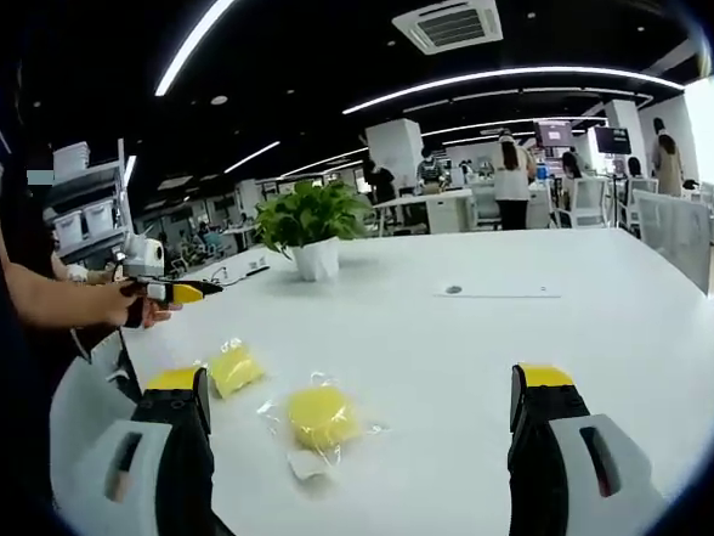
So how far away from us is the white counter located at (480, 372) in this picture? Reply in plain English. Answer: The white counter located at (480, 372) sits about 30.3cm away.
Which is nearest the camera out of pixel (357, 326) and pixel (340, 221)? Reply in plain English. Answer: It looks like pixel (357, 326) is nearer.
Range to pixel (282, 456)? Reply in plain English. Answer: 23.3cm or so.
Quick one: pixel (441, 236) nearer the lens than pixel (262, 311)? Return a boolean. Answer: false
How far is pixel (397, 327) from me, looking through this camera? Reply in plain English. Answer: It's 47.2cm away.
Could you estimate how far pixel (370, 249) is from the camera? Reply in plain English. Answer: 109.5cm.
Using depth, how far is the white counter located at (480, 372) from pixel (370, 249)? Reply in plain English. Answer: Around 83.0cm, point to point.
